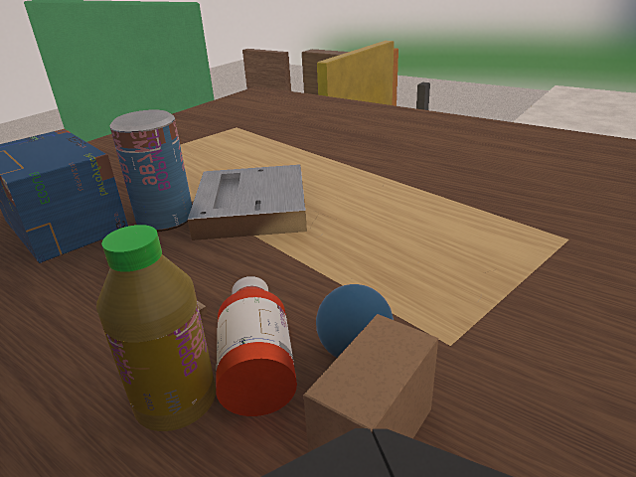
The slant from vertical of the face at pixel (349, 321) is 42 deg.
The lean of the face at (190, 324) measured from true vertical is 0 deg.
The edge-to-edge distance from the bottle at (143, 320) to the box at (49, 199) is 233 millimetres.
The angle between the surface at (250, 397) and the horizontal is 90 deg.
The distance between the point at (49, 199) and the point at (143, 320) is 288 millimetres.
